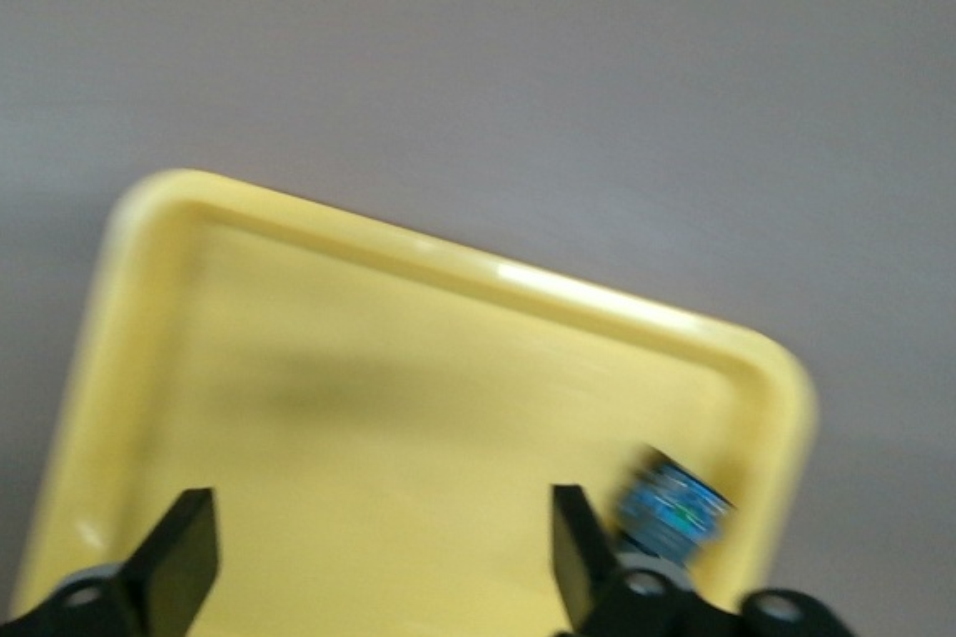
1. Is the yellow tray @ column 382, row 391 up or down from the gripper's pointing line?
down
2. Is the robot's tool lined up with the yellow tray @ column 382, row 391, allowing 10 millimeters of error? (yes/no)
no
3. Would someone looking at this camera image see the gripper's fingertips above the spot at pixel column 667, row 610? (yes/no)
yes
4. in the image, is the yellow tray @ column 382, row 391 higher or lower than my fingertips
higher
